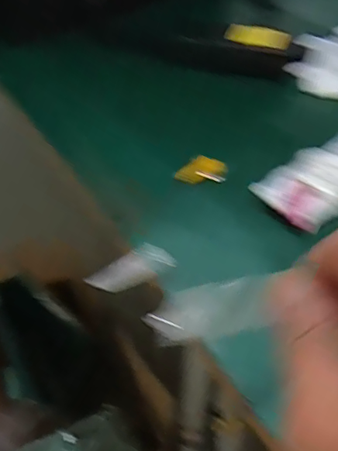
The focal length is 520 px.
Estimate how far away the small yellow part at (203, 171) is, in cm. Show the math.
Edges: (175, 173), (227, 170)
Real span: about 5.0 cm
Span in pixels = sqrt((227 - 175)^2 + (173 - 170)^2) = 52 px
Distance from the camera = focal length * real span / span in pixels = 520 * 5.0 / 52 = 50.0 cm
